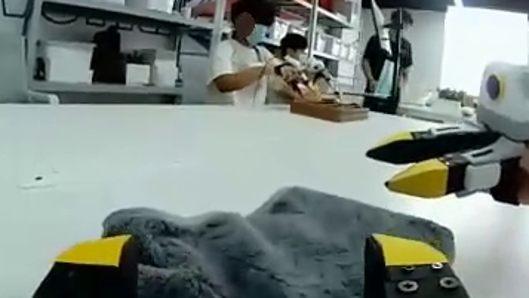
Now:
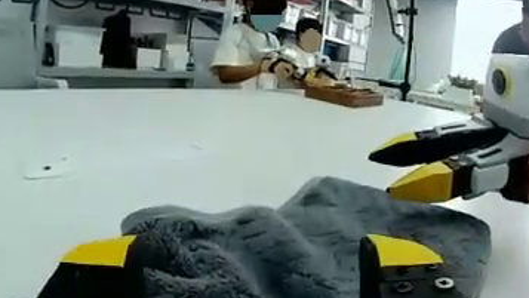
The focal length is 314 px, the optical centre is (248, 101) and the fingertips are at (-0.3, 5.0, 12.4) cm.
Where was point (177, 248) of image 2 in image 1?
[149, 243]
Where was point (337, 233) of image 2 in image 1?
[299, 237]
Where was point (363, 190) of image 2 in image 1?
[330, 198]
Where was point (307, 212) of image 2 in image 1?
[275, 219]
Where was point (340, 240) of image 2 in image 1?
[302, 243]
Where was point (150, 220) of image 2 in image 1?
[126, 218]
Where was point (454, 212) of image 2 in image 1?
[414, 219]
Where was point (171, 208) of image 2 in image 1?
[146, 209]
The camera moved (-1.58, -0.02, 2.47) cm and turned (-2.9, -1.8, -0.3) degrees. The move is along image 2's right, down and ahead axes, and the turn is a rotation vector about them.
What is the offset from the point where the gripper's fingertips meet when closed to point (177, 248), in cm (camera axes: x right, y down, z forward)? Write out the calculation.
Same point in image 1: (149, 243)
Lens distortion: too large to triangulate
Depth ≈ 13.3 cm
Right of the camera ≈ -3.3 cm
Down from the camera ≈ 6.9 cm
Offset = (right, down, depth) − fingertips = (-3.3, 6.9, 13.3) − (-0.3, 5.0, 12.4) = (-3.0, 1.9, 0.9) cm
Between the fingers? no
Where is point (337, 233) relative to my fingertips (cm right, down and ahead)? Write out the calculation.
Same point in image 1: (299, 237)
Lens distortion: too large to triangulate
Depth ≈ 18.6 cm
Right of the camera ≈ 5.7 cm
Down from the camera ≈ 8.6 cm
Offset = (right, down, depth) − fingertips = (5.7, 8.6, 18.6) − (-0.3, 5.0, 12.4) = (6.0, 3.6, 6.2) cm
Between the fingers? no
